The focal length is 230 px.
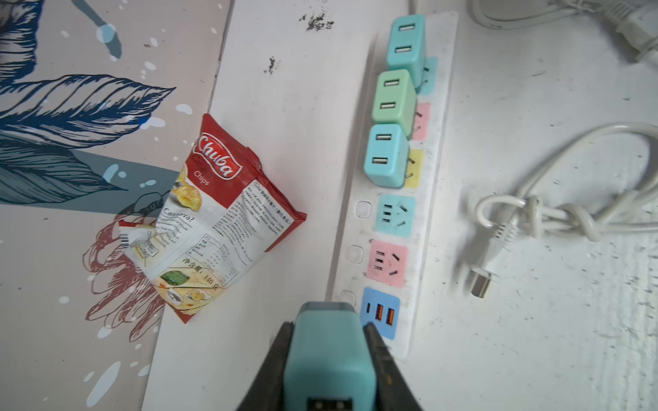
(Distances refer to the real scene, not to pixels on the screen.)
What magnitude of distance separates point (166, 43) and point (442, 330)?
0.57 m

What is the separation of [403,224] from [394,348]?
0.10 meters

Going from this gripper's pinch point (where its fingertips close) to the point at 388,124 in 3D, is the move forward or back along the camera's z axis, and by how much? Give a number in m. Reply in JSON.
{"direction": "forward", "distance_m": 0.088}

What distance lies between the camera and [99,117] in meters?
0.35

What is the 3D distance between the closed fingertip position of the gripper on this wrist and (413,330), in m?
0.14

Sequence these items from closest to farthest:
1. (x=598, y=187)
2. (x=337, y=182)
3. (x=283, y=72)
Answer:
(x=598, y=187) < (x=337, y=182) < (x=283, y=72)

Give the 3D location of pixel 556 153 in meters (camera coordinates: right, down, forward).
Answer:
(0.187, -0.035, 0.188)

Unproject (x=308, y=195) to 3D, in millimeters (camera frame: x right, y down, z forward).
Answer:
(-25, -6, 301)

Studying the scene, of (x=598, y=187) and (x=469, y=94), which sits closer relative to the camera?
(x=598, y=187)

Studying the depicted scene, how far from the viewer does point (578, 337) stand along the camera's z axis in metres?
0.17

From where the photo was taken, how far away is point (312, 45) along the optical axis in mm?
334

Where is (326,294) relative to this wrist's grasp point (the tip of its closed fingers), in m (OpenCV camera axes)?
(-0.001, 0.052, 0.176)

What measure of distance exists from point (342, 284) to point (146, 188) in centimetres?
40.1

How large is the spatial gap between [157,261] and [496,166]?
0.41 meters

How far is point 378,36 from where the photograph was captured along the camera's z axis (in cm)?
28.2

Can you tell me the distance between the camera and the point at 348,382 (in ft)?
0.20

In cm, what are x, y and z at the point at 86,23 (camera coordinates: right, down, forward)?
(-34.3, -23.4, 32.7)

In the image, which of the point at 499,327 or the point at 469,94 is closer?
the point at 499,327

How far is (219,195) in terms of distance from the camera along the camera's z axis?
0.29 m

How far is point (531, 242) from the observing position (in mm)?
188

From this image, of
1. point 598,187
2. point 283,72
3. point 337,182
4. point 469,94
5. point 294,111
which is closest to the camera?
point 598,187

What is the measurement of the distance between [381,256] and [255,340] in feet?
0.72

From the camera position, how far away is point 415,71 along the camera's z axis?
0.617 ft

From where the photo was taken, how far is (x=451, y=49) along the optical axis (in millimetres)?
212

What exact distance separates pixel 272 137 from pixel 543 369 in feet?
1.20

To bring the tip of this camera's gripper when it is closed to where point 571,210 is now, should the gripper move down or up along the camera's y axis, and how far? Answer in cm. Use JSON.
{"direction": "up", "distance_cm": 4.4}

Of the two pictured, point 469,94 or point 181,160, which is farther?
point 181,160
